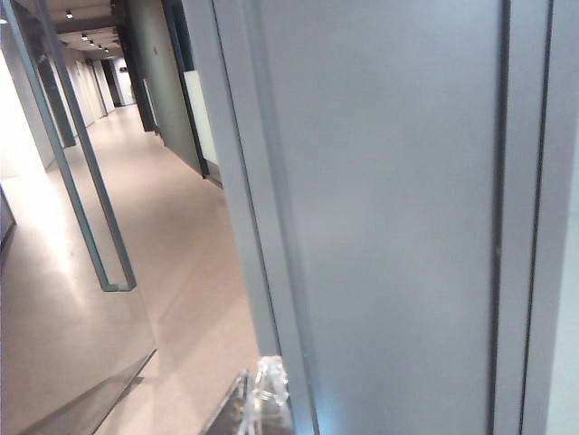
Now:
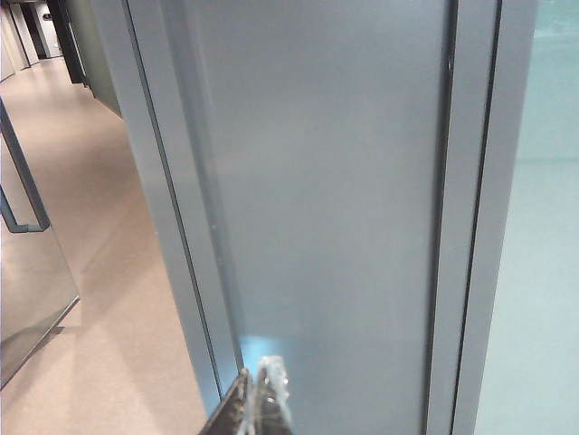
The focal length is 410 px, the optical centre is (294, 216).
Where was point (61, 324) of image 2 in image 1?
[141, 375]
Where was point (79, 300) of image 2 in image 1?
[156, 351]
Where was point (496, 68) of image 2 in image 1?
[537, 261]
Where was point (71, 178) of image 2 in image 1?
[146, 228]
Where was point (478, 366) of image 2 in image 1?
out of view
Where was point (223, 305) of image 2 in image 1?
[310, 417]
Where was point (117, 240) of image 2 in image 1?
[188, 291]
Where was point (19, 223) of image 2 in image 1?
[110, 282]
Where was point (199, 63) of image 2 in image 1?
[302, 247]
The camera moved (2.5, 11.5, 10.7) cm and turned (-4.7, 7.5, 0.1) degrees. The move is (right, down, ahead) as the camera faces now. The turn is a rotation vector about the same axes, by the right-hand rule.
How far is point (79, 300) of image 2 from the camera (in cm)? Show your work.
Match in image 1: (156, 351)
Lens distortion: small
Corrected for the turn = (156, 351) rotated by (4.7, -7.5, -0.1) degrees = (98, 321)
Parallax in y = 321 - 300 = 21 px
Pixels from centre = 321 - 216 = 105 px
Depth = (focal length * move down - pixels from centre * move ahead) / parallax = (410 * 11.5 - 105 * 10.7) / 21 = (4715 - 1123.5) / 21 = 3591.5 / 21 = 171.0 cm
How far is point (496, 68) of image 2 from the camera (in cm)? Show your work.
Match in image 1: (537, 261)
Lens distortion: small
Corrected for the turn = (537, 261) rotated by (4.7, -7.5, -0.1) degrees = (468, 225)
Parallax in y = 225 - 68 = 157 px
Pixels from centre = 225 - 216 = 9 px
Depth = (focal length * move down - pixels from centre * move ahead) / parallax = (410 * 11.5 - 9 * 10.7) / 157 = (4715 - 96.3) / 157 = 4618.7 / 157 = 29.4 cm
